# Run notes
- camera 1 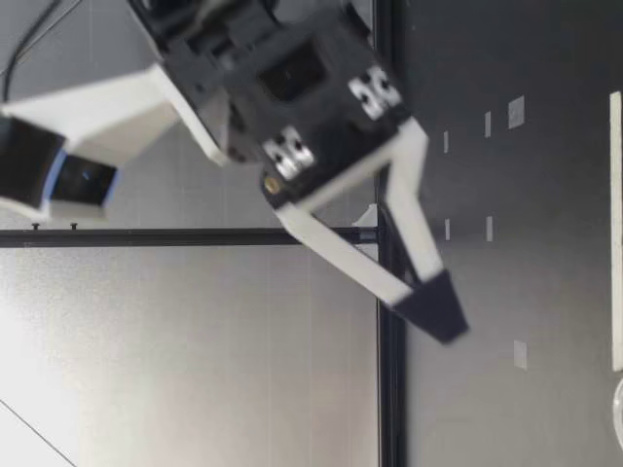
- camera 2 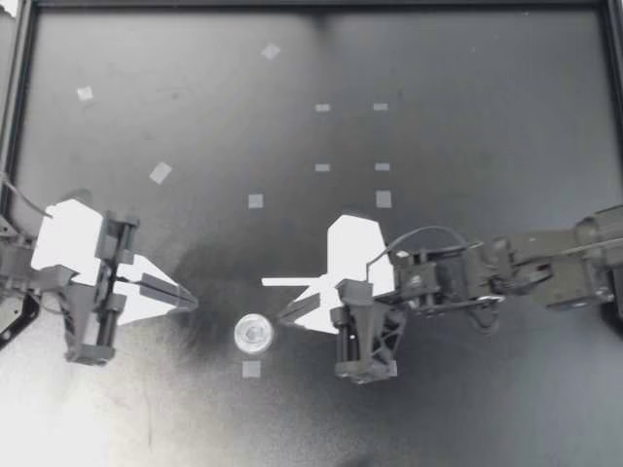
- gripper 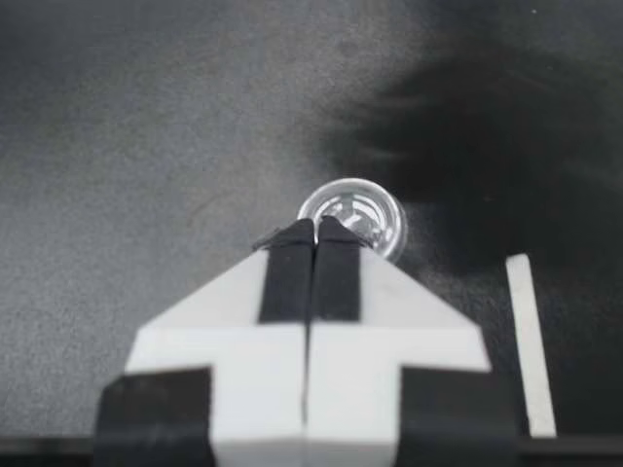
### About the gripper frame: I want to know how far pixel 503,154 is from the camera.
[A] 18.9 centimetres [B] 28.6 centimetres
B

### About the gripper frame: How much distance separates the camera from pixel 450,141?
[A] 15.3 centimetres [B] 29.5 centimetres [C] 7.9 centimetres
B

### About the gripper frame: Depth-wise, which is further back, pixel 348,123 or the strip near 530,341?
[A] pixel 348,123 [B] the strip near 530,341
A

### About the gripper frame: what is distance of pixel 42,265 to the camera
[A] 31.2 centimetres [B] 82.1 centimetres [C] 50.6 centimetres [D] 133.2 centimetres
A

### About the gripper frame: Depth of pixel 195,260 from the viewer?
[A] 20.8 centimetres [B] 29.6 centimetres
B

